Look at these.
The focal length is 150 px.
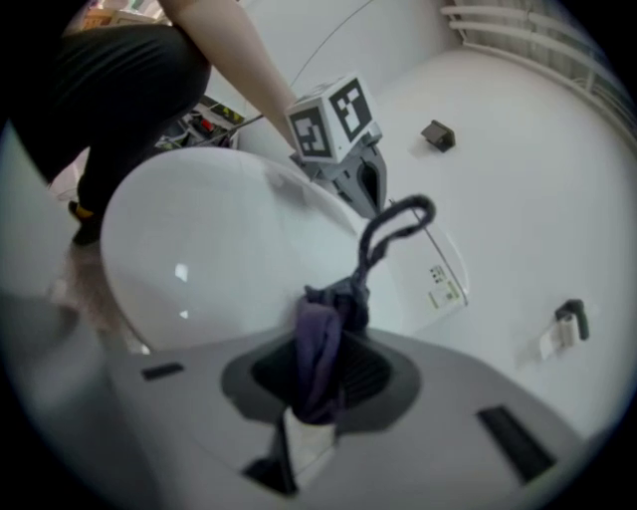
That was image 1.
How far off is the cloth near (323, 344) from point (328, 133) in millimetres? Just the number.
168

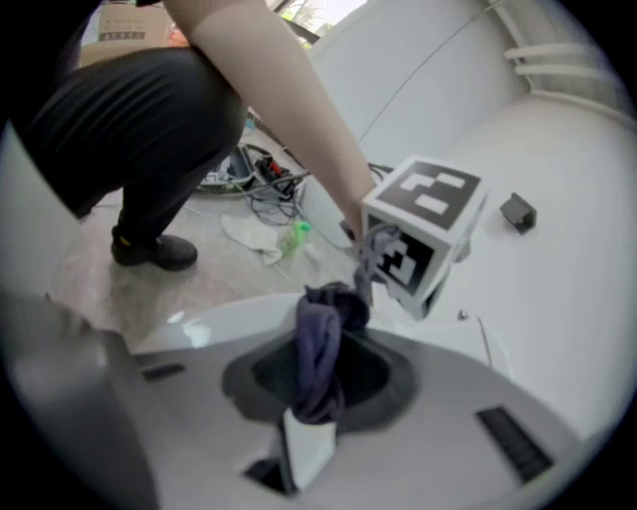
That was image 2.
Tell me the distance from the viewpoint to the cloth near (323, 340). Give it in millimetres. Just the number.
87

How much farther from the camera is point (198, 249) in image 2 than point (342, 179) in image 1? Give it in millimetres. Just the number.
290

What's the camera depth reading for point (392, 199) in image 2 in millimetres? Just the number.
89

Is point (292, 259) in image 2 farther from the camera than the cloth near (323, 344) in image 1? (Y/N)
Y.

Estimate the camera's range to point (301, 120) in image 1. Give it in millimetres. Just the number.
122

